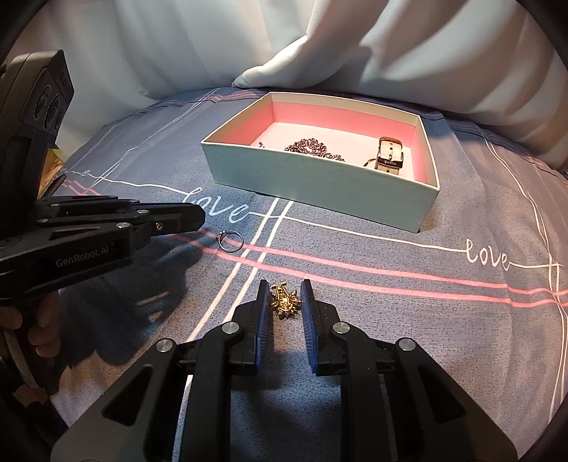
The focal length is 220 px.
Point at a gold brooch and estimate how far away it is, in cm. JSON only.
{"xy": [284, 301], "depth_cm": 12.5}
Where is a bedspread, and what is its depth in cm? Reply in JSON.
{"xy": [390, 320], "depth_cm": 11.3}
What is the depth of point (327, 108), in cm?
24.8
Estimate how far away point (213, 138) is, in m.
0.190
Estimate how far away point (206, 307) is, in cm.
12.8
